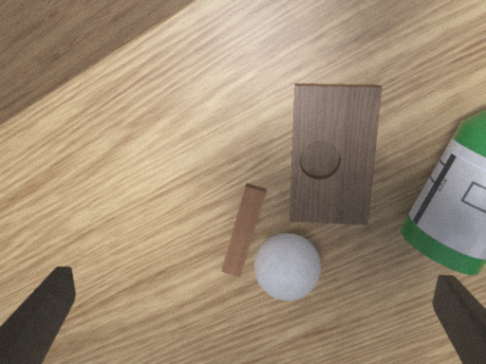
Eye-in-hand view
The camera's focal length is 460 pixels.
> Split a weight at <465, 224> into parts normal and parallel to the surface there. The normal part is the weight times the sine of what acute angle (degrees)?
approx. 74°
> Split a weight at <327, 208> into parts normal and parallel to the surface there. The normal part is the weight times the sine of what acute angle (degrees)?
approx. 90°
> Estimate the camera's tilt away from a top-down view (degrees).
approx. 21°
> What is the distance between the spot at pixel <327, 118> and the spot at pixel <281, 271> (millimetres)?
approx. 128 millimeters
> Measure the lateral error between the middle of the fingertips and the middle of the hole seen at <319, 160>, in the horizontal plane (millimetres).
approx. 55 millimeters
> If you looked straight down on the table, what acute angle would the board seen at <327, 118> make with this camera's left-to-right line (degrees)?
approx. 90°
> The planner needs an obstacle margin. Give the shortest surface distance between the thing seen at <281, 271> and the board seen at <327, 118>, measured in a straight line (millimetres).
approx. 10 millimeters
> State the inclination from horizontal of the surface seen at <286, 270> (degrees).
approx. 23°
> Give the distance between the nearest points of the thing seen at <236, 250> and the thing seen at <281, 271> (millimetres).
approx. 12 millimeters
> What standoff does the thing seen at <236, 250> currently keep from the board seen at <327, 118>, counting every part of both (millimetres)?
approx. 21 millimeters
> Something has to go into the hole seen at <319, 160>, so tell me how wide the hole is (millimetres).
approx. 33 millimeters
